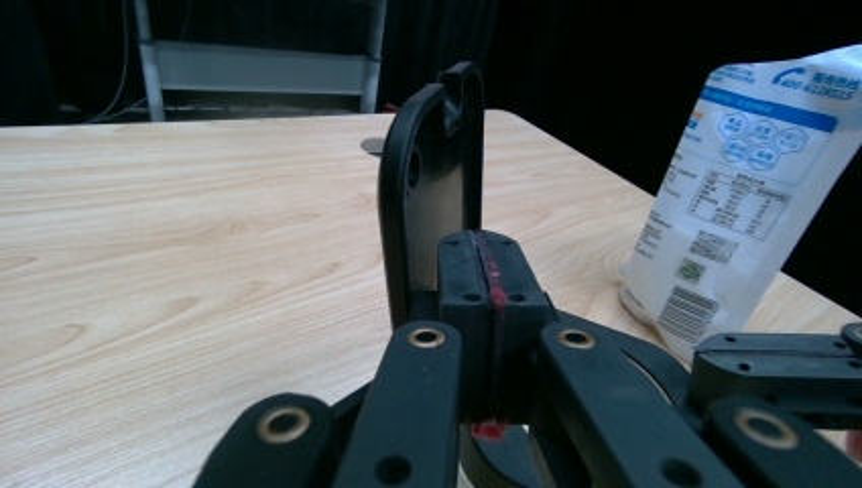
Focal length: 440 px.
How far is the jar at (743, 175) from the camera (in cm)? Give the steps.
Actual span ≈ 16.8 cm
Edge pixels: (647, 323), (822, 54)
Span in pixels = √((822 − 647)² + (323 − 54)²) = 321 px
Depth = focal length × actual span / span in pixels = 440 × 16.8 / 321 = 23.0 cm
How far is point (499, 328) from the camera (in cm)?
7.9
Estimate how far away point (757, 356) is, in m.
0.128
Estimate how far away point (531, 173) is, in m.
0.467
